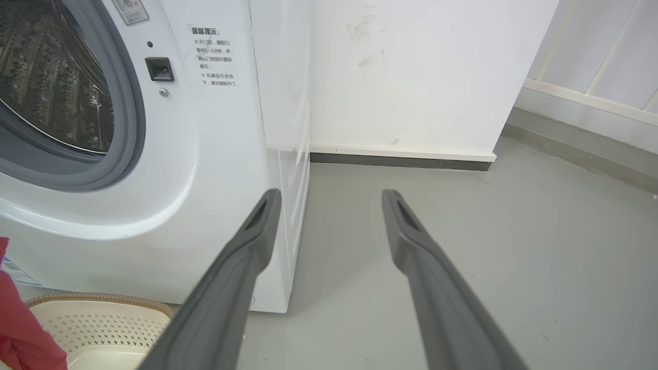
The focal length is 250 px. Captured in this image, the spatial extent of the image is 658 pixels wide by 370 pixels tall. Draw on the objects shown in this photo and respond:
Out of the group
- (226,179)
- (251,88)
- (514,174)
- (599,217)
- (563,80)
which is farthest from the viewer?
(563,80)

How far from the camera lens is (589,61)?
1.051 m

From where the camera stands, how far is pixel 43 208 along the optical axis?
37.8 cm

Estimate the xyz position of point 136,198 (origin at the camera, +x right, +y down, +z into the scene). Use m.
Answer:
(-0.273, 0.022, 0.355)

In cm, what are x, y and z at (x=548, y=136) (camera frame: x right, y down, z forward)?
(98.5, -20.8, 110.2)

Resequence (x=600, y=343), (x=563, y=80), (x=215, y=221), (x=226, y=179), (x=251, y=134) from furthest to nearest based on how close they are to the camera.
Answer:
(x=563, y=80)
(x=600, y=343)
(x=215, y=221)
(x=226, y=179)
(x=251, y=134)

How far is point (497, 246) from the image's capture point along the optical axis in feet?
2.230

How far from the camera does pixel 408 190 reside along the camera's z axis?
874 millimetres

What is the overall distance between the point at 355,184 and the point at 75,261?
73.2cm

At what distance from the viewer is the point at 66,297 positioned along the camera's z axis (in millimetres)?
389

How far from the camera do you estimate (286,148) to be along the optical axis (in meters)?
0.393

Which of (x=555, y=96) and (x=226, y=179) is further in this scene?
(x=555, y=96)

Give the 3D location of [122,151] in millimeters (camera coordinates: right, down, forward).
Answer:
(-253, -39, 303)

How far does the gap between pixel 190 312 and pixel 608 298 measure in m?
0.889

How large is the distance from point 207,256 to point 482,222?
29.46 inches

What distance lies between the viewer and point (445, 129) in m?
0.884

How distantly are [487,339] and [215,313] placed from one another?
0.065m

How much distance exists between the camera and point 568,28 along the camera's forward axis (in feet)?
3.440

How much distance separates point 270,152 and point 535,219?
864 mm

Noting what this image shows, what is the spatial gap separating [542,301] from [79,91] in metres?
1.165

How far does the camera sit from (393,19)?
2.324ft

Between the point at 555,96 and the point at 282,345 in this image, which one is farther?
the point at 555,96

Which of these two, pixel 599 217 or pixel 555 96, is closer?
pixel 599 217
